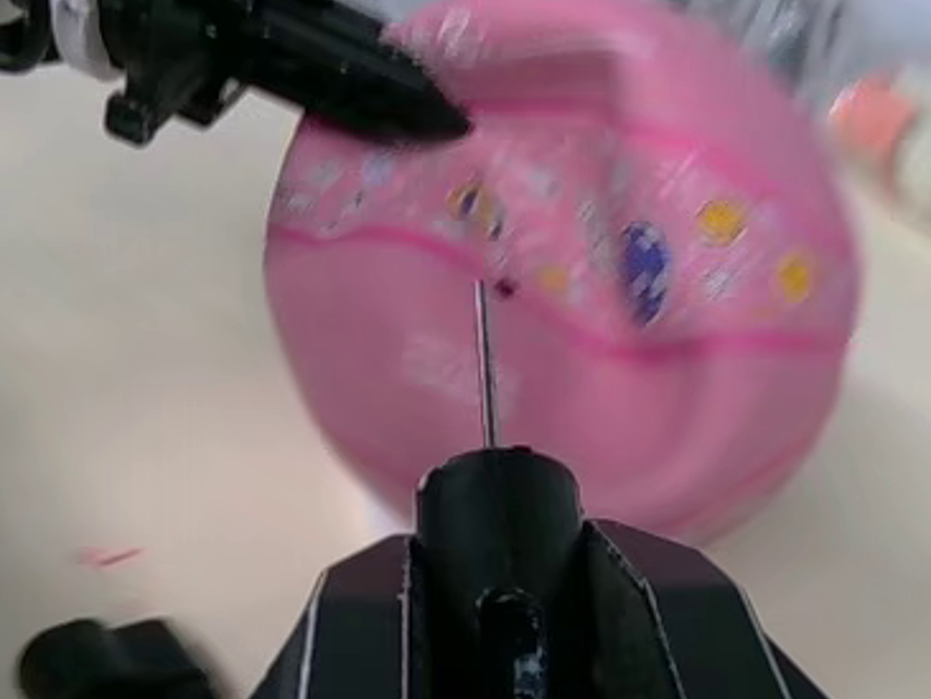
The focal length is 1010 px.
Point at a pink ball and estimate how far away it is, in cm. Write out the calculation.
Location: (642, 202)
Opposite edges: (270, 231), (858, 279)
Size in pixels = √((858 − 270)² + (279 − 231)²) = 590 px
Physical size ≈ 16.4 cm
Distance from the camera = focal length × physical size ÷ size in pixels = 1010 × 16.4 ÷ 590 = 28.1 cm
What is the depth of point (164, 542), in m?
0.32
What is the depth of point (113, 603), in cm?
29.6
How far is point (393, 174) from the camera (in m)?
0.29
